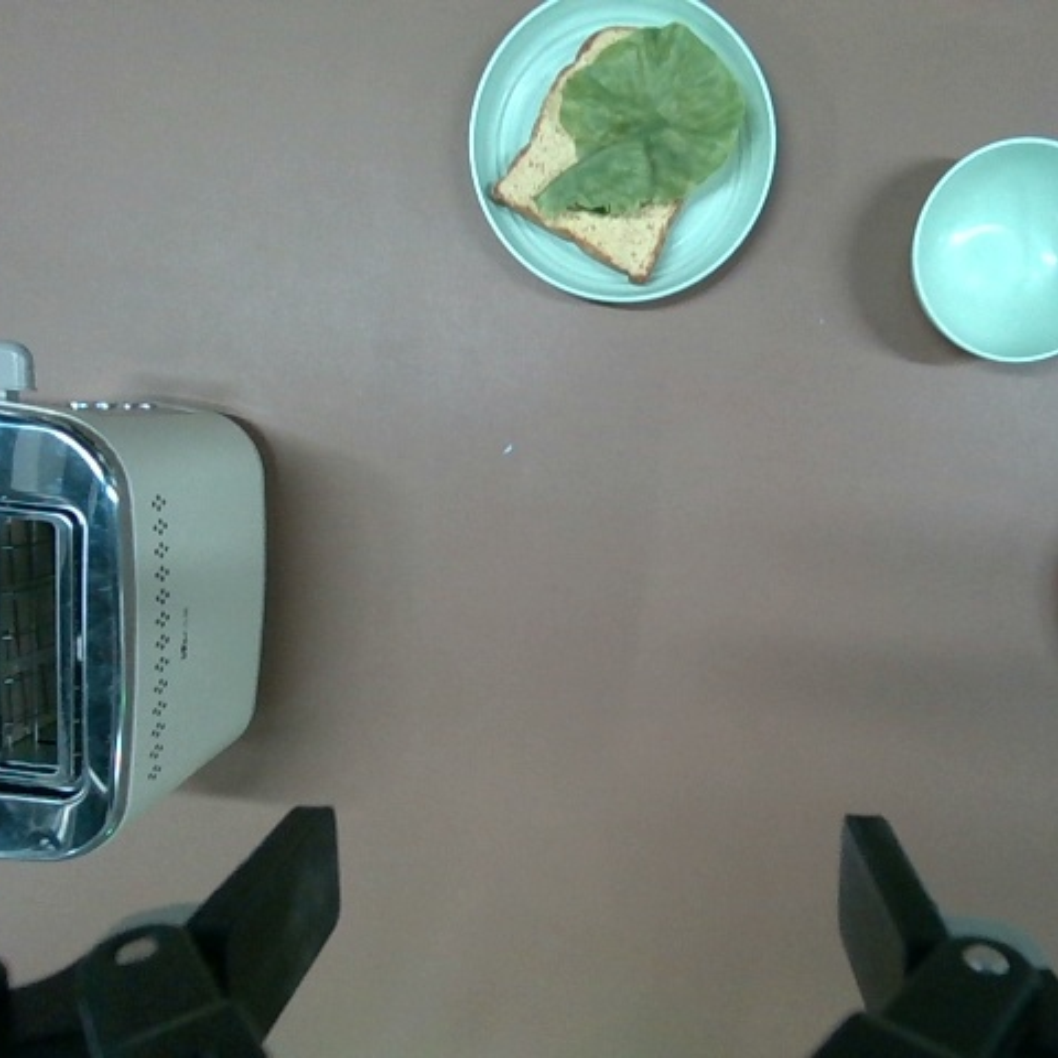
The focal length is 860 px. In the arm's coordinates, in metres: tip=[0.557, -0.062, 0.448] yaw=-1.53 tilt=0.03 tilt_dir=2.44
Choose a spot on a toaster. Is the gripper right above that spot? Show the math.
Toaster: pixel (95, 523)
Where the gripper would land: (643, 555)
Gap right in the picture ~ -0.278 m
Gap up in the picture ~ 0.045 m
Picture right, in the arm's axes = (cos(yaw), sin(yaw)) = (cos(-1.53), sin(-1.53)) = (0.041, -0.999)
Picture up, in the arm's axes = (-sin(yaw), cos(yaw)) = (0.999, 0.041)
Move = gap right * picture right + gap up * picture up = -0.278 * (0.041, -0.999) + 0.045 * (0.999, 0.041) = (0.034, 0.280) m
Goal = tip + move = (0.557, -0.062) + (0.034, 0.280) = (0.591, 0.218) m
Distance to move = sqrt(0.034**2 + 0.280**2) = 0.282 m
Lined up (within 0.02 m)? 0.282 >= 0.02, so no
